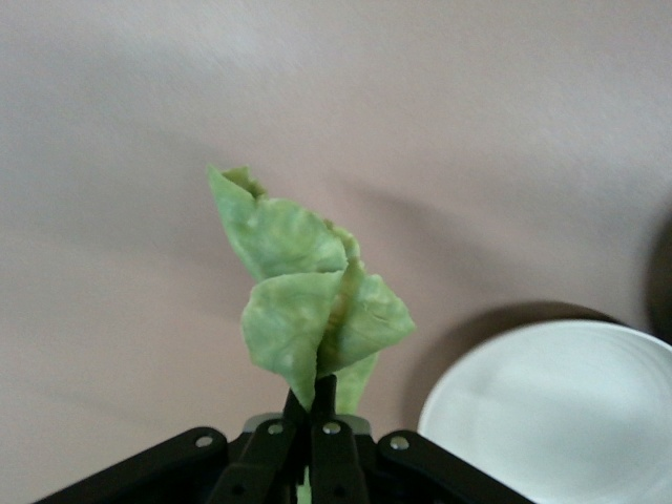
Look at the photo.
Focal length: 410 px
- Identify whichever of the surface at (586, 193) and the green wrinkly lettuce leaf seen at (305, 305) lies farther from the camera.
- The surface at (586, 193).
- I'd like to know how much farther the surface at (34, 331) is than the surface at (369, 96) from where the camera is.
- 10.1 centimeters.
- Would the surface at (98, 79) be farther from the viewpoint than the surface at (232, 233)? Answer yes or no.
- Yes.
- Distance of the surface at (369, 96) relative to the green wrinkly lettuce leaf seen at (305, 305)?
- 16.7 centimeters.
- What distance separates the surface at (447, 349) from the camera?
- 30.1 centimeters.
